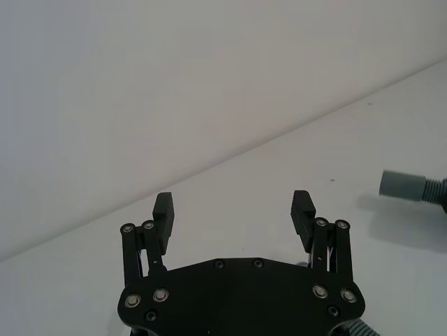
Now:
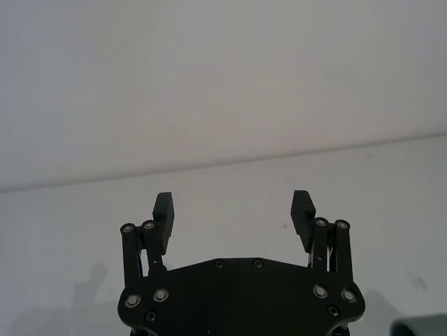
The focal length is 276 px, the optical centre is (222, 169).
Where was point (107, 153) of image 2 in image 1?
[101, 175]
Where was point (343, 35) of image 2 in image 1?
out of view
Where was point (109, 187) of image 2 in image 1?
[112, 215]
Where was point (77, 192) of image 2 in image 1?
[76, 232]
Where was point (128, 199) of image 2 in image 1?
[140, 216]
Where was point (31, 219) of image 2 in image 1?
[29, 277]
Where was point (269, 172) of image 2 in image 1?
[276, 144]
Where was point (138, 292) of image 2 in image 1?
on the gripper
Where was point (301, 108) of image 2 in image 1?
[284, 72]
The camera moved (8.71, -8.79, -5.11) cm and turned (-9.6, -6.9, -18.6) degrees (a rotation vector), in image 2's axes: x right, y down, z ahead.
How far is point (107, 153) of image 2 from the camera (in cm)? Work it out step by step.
Match in image 1: (101, 175)
Lens distortion: small
Corrected for the turn = (101, 175) rotated by (9.6, 6.9, 18.6) degrees = (148, 97)
Disparity in y = 97 − 153 = -56 px
Pixels from centre = 97 − 169 = -72 px
Depth = (focal length × move down − pixels from centre × move ahead) / disparity = (276 × (-8.79) − (-72) × (-5.11)) / (-56) = (-2426.04 − 367.92) / (-56) = -2793.96 / (-56) = 49.9 cm
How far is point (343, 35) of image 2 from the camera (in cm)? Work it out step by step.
Match in image 1: out of view, so can't triangulate
Estimated depth ≈ 41.3 cm
